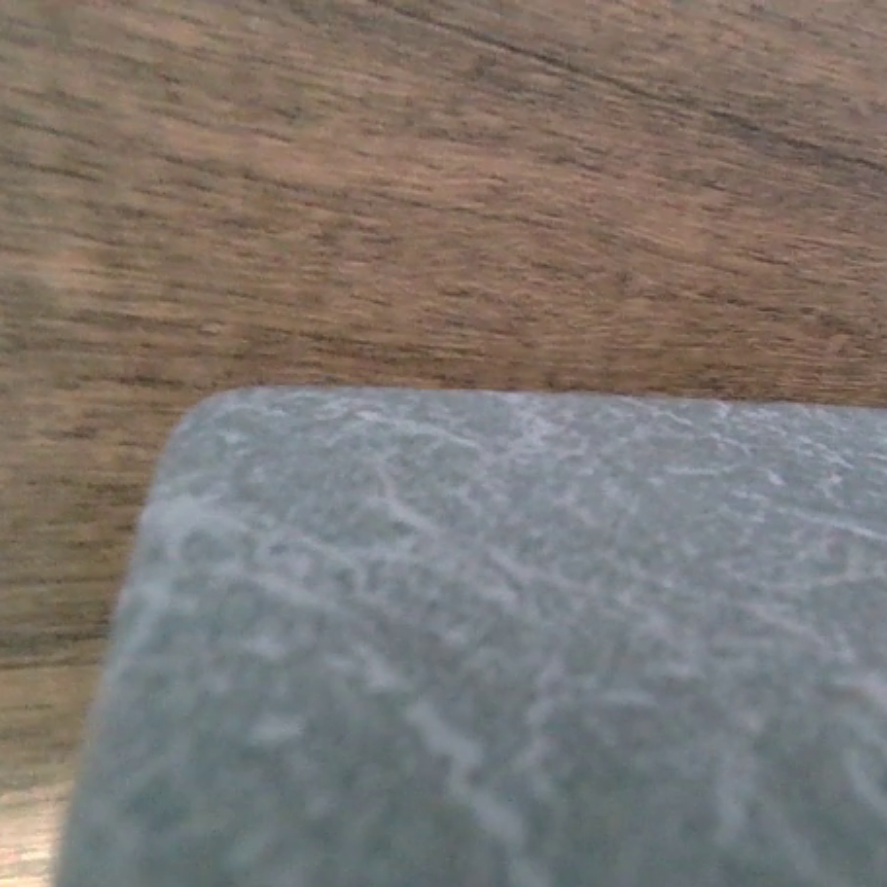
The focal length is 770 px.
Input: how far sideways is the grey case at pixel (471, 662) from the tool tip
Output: left: 0.2 inches
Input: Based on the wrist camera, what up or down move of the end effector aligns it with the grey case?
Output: up: 1.7 inches
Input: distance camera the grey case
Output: 1.8 inches
